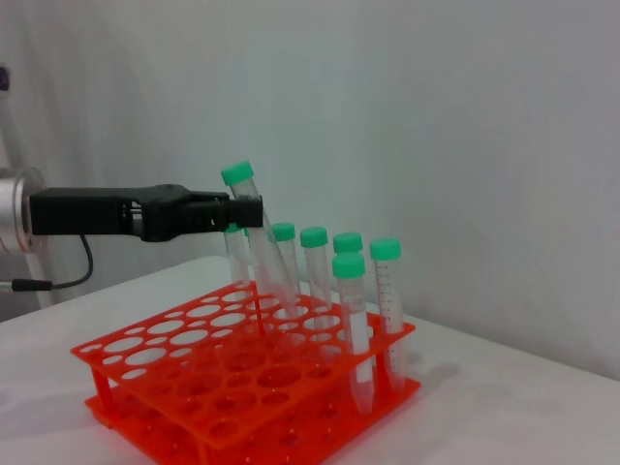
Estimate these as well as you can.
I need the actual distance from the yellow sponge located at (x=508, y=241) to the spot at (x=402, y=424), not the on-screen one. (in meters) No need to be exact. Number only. no yellow sponge in view
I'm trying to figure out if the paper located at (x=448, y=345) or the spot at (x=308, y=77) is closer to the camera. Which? no paper visible
